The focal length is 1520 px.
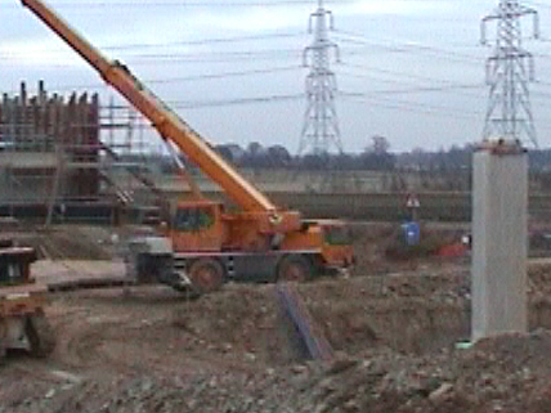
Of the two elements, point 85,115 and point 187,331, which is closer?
point 187,331

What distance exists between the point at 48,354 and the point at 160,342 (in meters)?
3.19

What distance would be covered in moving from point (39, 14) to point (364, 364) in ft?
73.1

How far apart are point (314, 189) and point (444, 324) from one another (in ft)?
142

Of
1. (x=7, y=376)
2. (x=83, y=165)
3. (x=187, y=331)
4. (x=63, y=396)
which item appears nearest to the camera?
(x=63, y=396)

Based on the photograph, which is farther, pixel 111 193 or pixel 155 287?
pixel 111 193

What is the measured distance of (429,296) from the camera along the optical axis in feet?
111

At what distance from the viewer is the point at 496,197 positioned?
2129cm

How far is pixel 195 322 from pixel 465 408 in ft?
50.7

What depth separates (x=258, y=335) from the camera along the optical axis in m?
30.1

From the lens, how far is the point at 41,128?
55.3 m

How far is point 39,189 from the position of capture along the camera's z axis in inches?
2029

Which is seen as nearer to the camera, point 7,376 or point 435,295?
point 7,376

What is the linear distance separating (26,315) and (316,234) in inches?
399

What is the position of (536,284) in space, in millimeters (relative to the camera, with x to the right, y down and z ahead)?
(6163, 1858, 35850)

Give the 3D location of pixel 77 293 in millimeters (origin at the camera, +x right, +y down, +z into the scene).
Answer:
(-4454, 1973, 34510)

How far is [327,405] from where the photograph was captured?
50.7 feet

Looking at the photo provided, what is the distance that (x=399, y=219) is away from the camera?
58.8 m

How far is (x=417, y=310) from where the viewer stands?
3304 centimetres

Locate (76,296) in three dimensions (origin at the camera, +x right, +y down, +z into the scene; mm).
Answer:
(-4414, 1999, 33978)

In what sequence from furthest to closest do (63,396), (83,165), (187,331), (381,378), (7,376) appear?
(83,165) > (187,331) > (7,376) > (63,396) > (381,378)

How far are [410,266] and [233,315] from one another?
43.0 feet

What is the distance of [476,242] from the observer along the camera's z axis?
21.7m
